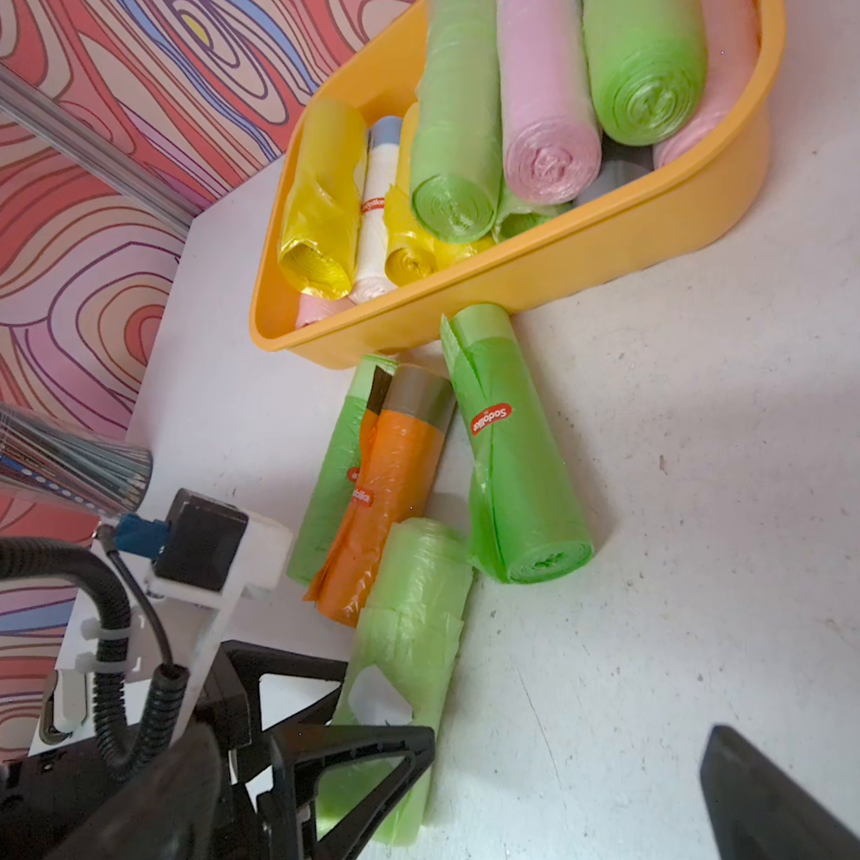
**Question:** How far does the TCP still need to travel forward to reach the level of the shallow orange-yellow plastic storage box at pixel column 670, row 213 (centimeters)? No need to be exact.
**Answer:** about 19 cm

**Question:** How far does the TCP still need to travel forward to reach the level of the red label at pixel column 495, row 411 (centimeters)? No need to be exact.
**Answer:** about 19 cm

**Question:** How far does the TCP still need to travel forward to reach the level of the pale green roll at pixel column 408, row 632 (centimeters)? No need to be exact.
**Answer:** about 13 cm

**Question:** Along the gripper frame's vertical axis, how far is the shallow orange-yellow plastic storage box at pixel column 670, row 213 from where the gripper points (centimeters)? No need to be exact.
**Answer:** up: 8 cm

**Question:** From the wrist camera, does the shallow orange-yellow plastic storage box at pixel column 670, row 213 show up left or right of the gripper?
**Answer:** right

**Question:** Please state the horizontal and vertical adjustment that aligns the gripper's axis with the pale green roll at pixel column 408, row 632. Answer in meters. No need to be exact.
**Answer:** left: 0.03 m, down: 0.10 m

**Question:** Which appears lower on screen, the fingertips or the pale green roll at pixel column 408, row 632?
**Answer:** the fingertips

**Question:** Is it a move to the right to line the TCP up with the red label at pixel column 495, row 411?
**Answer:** yep

